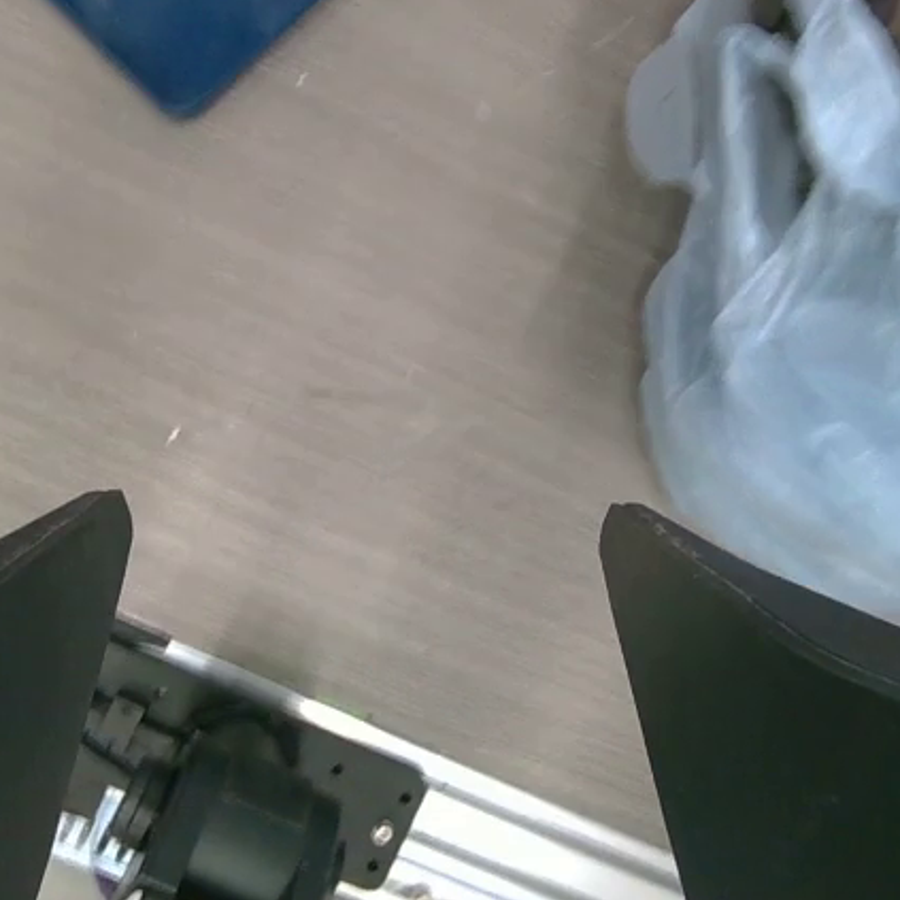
Starting from the centre of the picture, which direction leads away from the dark blue tray at pixel (186, 11), left or right?
=> right
For someone facing the lens head-on, which arm, right or left, could reach the trash bag at pixel (847, 384) without crossing their body?
=> left
